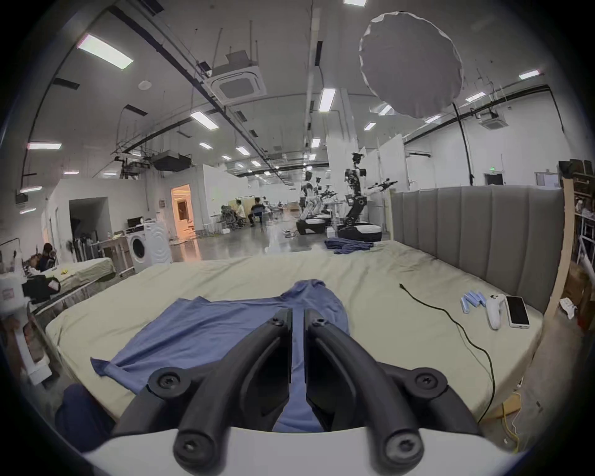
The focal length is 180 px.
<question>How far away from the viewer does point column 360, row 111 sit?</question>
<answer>19.8 feet</answer>
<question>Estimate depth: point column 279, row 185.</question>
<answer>25.4 feet</answer>
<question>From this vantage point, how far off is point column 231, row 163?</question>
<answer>24.5 feet</answer>
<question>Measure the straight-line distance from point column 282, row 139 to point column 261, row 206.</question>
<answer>11.9 feet</answer>
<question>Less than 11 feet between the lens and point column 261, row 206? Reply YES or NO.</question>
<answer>NO</answer>
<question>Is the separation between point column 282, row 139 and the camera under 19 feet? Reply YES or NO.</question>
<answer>NO</answer>
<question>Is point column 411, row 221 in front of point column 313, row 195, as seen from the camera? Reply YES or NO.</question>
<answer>YES</answer>
